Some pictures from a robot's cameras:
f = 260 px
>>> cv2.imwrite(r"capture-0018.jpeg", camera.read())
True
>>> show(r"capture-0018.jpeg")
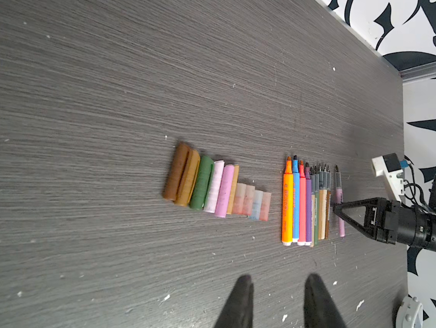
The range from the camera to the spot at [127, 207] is twenty-eight centimetres.
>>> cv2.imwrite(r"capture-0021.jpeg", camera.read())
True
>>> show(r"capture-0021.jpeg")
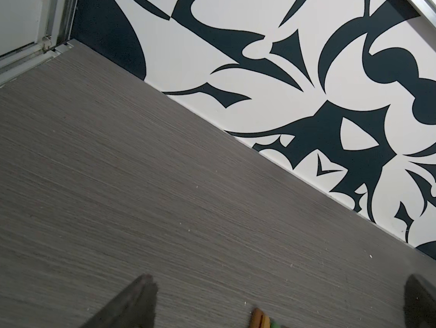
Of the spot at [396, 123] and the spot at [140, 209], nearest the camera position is the spot at [140, 209].
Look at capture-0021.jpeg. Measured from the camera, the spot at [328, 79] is forty-eight centimetres away.
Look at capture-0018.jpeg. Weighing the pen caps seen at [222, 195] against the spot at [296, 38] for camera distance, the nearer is the pen caps seen at [222, 195].
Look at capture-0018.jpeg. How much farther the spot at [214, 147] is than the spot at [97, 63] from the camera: six centimetres.
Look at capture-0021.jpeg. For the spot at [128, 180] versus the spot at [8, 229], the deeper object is the spot at [128, 180].
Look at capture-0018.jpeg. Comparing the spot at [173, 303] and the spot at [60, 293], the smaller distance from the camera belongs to the spot at [60, 293].
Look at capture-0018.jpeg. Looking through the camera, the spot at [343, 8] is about fifty-one centimetres away.
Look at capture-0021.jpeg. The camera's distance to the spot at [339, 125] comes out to fifty-four centimetres.
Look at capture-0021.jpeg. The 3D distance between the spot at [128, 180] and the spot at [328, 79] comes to forty centimetres.
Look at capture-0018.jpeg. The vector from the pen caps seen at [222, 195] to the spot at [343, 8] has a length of forty-nine centimetres.
